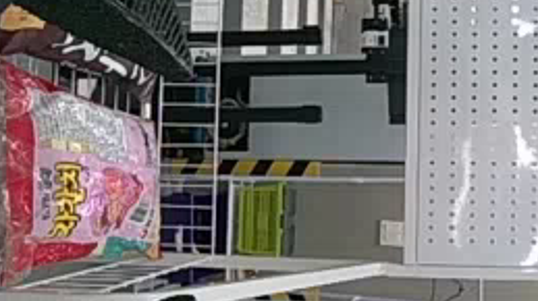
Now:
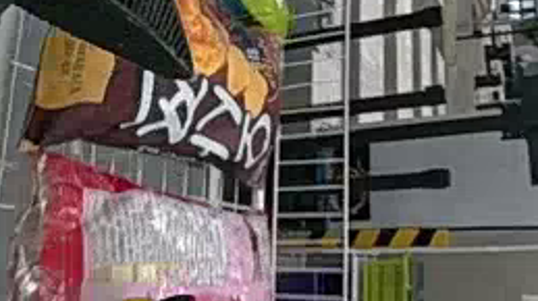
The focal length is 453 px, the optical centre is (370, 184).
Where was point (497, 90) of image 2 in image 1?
[383, 34]
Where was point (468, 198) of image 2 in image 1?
[337, 133]
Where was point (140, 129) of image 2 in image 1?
[65, 49]
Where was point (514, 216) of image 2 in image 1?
[379, 153]
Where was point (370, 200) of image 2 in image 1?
[249, 131]
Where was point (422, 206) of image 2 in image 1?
[296, 139]
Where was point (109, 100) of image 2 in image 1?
[47, 28]
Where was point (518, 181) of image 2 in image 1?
[379, 120]
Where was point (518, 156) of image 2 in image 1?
[380, 98]
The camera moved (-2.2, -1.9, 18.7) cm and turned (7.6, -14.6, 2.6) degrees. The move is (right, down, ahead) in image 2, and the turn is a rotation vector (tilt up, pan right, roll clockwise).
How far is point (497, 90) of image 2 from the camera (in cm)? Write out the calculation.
Same point in image 1: (383, 34)
Lens distortion: small
Corrected for the turn = (383, 34) rotated by (-7.6, 14.6, -2.6) degrees = (494, 91)
Disparity in x = 494 − 497 = -3 px, too small to triangulate
Estimated depth ≈ 874.6 cm
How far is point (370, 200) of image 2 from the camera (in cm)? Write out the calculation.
Same point in image 1: (249, 131)
Lens distortion: small
Corrected for the turn = (249, 131) rotated by (-7.6, 14.6, -2.6) degrees = (367, 195)
Disparity in y = 195 − 200 = -5 px, too small to triangulate
Estimated depth ≈ 224.2 cm
